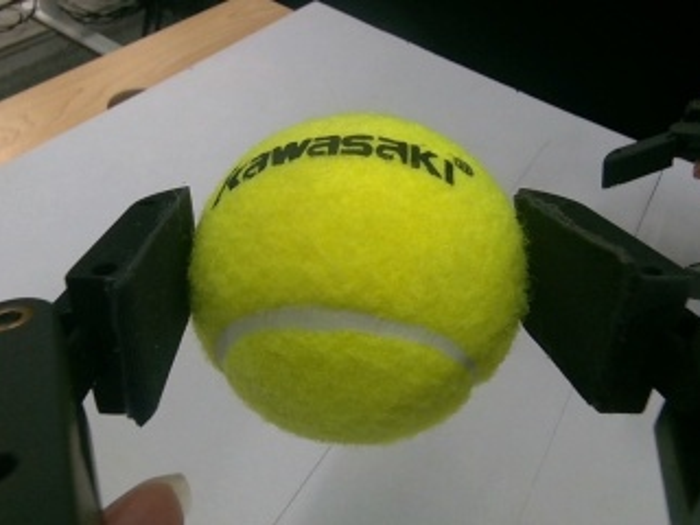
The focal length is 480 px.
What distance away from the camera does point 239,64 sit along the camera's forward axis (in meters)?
0.444

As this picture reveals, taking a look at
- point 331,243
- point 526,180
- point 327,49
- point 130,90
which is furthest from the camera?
point 327,49

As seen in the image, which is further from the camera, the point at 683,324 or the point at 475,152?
the point at 475,152

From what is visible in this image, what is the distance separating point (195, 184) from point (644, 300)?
1.009 ft

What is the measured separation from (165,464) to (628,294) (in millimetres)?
214

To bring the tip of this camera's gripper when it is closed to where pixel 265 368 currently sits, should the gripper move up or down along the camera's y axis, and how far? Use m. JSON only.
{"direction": "down", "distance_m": 0.024}

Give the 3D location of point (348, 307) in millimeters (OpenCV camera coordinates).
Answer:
(0, 8, 80)

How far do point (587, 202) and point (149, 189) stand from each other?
0.337 metres

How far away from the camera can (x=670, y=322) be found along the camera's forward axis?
0.260ft

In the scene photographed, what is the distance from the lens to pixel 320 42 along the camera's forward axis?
49.0 centimetres

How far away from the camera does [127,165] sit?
1.103ft

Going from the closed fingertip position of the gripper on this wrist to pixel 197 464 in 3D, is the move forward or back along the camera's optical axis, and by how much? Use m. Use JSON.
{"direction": "forward", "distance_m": 0.114}

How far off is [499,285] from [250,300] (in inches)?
1.81

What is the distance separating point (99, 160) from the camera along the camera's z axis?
0.334 m

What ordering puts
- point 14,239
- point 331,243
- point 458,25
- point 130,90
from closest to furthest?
point 331,243
point 14,239
point 130,90
point 458,25

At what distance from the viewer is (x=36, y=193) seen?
30.6 cm

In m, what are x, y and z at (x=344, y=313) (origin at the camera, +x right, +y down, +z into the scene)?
(-0.001, 0.009, 0.080)

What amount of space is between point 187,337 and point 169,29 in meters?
0.401

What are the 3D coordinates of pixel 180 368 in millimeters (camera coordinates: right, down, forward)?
(-91, 57, 250)

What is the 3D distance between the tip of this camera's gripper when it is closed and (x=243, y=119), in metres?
0.319

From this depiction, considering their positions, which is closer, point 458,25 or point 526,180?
point 526,180

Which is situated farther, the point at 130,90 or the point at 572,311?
the point at 130,90

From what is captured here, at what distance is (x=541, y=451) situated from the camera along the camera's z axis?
0.256 metres

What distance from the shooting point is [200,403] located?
0.788ft

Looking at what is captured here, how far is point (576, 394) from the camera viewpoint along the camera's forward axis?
281 mm

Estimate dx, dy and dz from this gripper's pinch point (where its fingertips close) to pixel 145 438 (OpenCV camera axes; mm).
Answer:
(-98, 90, 117)
